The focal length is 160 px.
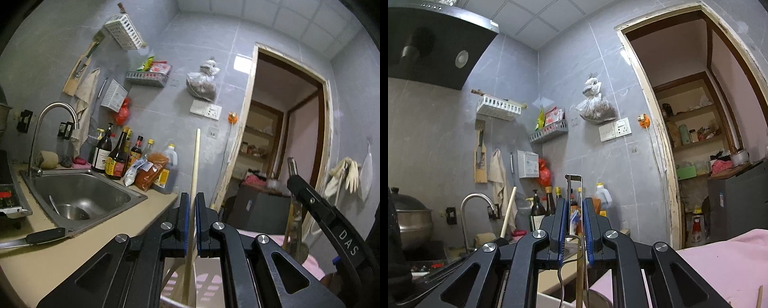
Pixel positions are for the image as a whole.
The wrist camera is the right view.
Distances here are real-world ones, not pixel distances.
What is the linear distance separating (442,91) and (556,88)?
0.78 metres

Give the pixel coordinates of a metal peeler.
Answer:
[573, 195]

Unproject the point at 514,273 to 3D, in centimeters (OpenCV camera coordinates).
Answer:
(-2.5, 4.7, 4.7)

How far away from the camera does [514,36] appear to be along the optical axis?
1.11 metres

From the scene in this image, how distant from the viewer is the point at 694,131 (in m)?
1.60

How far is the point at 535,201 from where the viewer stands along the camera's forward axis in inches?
32.83

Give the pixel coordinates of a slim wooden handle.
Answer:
[579, 288]

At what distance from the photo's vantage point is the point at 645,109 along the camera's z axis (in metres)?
0.74

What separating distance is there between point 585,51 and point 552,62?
1.105ft

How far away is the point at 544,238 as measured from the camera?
7.2 centimetres

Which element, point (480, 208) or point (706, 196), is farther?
point (706, 196)

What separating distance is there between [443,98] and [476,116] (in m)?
0.23

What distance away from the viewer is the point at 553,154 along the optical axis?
1059 millimetres

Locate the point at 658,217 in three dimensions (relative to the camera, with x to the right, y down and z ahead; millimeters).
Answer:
(369, 287, 641)

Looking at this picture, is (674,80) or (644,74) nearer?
(644,74)

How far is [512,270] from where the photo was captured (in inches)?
1.94

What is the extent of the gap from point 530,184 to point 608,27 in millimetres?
1217

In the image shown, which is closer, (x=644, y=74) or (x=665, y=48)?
(x=644, y=74)

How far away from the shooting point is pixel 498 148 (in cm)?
84.4
